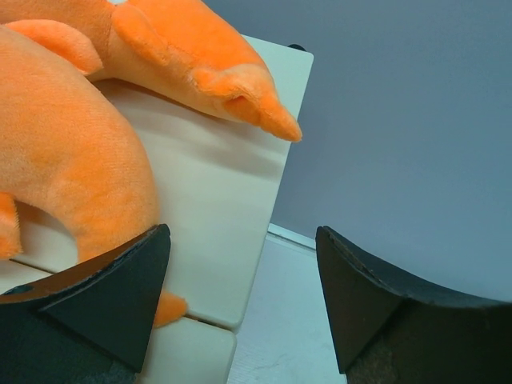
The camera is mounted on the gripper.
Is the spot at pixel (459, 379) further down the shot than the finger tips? yes
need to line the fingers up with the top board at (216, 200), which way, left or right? left
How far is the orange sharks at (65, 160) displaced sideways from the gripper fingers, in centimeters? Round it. left 7
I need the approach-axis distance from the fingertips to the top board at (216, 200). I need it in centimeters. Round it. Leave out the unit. 3
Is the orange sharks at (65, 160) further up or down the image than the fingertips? up
